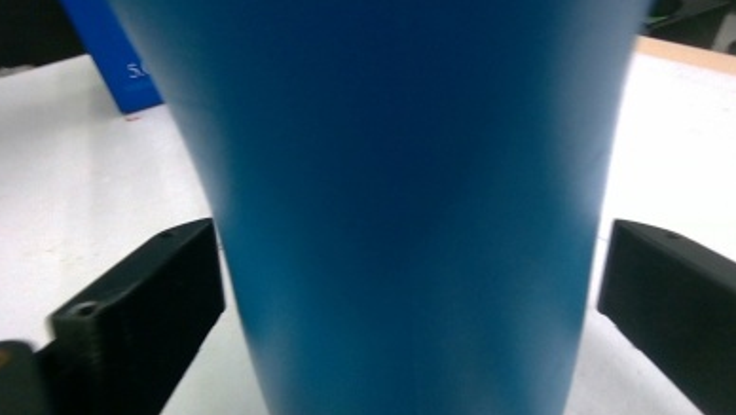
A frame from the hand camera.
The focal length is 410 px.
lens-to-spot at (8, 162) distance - 28.4 cm
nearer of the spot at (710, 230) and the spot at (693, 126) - the spot at (710, 230)
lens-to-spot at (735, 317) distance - 6.5 cm
